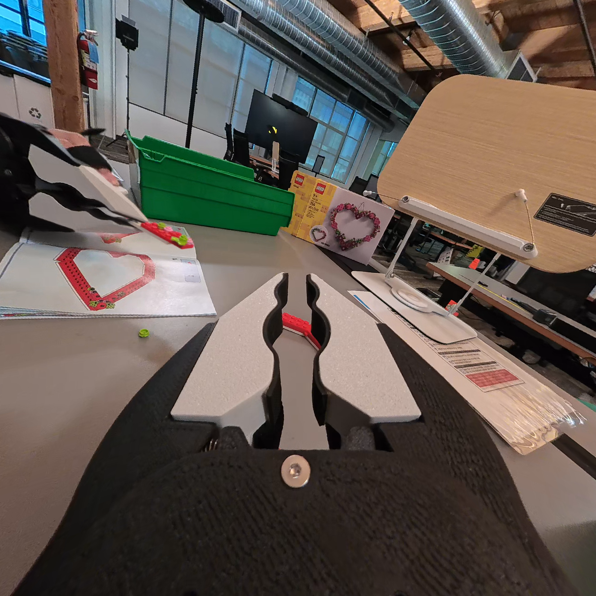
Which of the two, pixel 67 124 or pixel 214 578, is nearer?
pixel 214 578

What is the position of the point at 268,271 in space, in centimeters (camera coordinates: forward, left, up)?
(39.8, 4.7, 4.2)

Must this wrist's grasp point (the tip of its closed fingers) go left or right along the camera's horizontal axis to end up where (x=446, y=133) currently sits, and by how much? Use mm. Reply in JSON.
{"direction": "right", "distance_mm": 256}

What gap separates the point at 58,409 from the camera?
0.143 metres

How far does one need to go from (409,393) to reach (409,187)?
0.477 meters

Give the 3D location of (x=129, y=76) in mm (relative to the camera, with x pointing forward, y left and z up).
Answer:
(4568, 3070, 4046)

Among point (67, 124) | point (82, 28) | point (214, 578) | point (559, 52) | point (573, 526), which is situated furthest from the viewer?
point (82, 28)

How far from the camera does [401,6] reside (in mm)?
3569

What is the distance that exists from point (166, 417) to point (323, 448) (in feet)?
0.480

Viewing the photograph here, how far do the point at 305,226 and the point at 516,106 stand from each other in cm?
40.8

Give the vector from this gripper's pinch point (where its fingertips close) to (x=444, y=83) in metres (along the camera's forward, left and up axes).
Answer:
(0.284, -0.255, 0.361)

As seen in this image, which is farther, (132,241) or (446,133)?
(446,133)

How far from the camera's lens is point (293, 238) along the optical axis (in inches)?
23.81

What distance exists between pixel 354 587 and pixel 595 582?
26.4cm

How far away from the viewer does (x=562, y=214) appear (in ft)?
1.155

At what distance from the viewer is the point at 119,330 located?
0.205 metres

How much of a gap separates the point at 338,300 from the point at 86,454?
15.3 cm

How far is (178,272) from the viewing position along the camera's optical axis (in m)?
0.304

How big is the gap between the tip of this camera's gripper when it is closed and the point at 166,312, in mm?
156

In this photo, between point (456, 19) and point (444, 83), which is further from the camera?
point (456, 19)

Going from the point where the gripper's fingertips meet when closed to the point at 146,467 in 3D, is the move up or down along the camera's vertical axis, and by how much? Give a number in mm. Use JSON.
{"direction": "down", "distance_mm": 50}

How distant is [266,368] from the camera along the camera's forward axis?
3.04 inches

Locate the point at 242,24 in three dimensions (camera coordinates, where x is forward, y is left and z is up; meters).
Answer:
(4.839, 1.066, 5.295)

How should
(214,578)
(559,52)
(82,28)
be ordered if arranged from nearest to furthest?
(214,578)
(559,52)
(82,28)

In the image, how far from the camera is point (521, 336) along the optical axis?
1.365 meters

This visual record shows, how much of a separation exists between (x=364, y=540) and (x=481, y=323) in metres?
3.801

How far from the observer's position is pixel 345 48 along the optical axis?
14.148 feet
